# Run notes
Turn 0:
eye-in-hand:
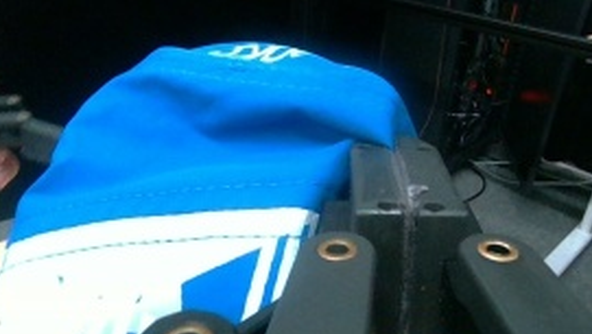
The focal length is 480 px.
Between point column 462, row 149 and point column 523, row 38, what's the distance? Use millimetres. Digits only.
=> 995
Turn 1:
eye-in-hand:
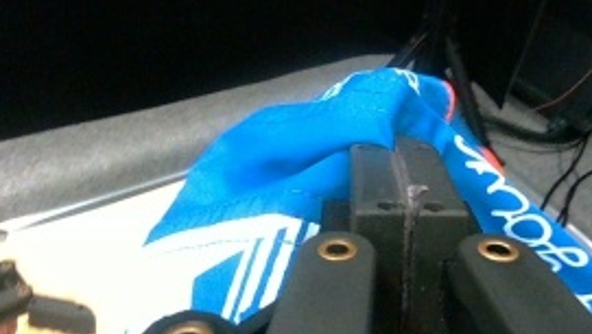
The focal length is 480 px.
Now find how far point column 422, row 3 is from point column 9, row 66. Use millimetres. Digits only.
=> 1125
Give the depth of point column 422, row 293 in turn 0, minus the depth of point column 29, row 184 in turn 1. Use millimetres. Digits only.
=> -1269
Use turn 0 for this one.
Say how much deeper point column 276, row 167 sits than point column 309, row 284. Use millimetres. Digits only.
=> 50
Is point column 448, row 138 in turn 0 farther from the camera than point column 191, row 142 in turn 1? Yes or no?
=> Yes.
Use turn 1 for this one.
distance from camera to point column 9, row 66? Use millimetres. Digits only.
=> 1111
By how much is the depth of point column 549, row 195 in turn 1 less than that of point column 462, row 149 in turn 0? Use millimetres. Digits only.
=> 663
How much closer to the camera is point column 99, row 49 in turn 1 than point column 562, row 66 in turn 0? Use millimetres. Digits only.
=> 300
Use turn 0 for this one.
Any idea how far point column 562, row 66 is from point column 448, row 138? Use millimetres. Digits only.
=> 547
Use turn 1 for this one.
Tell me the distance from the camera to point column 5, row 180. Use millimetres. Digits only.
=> 1359
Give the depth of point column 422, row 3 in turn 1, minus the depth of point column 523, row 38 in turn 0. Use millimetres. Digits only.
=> 384
